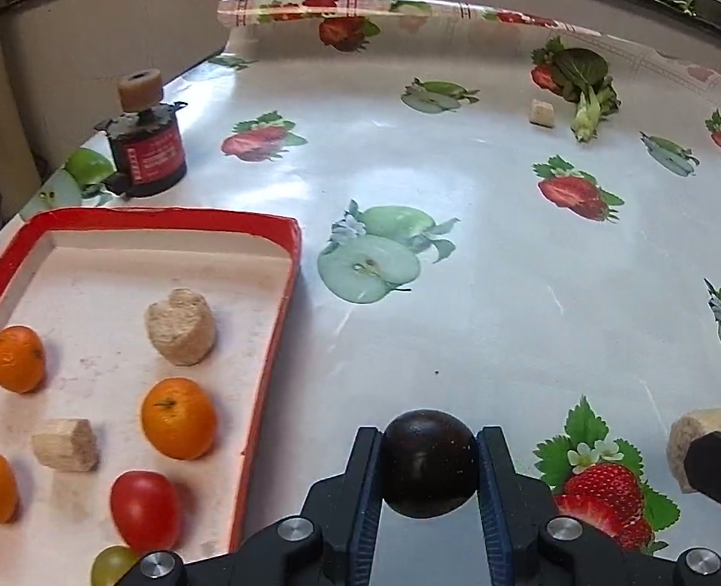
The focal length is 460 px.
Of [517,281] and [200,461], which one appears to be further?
[517,281]

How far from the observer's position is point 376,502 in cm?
10.0

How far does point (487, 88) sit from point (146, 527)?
513 millimetres

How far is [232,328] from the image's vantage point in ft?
0.783

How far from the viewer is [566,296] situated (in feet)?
0.852

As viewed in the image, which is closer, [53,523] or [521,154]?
[53,523]

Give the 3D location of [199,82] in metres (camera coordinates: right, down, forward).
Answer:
(-0.189, -0.238, 0.468)

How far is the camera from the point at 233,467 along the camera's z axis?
0.614ft

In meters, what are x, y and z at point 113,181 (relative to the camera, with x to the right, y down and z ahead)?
(-0.192, -0.086, 0.313)

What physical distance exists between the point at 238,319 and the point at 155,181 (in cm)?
15.8

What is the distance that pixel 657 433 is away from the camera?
195mm

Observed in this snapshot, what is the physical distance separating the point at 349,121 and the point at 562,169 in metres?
0.195

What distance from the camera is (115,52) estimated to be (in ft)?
4.373

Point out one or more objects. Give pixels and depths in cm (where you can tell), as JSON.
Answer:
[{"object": "red tray", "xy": [265, 353]}, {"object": "dark round fruit", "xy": [429, 462], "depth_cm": 10.6}, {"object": "desk", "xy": [527, 296], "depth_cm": 25.9}]

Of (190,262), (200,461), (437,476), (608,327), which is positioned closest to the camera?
(437,476)

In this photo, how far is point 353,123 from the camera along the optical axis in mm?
401

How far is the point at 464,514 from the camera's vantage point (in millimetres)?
174

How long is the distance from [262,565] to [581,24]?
1360 mm
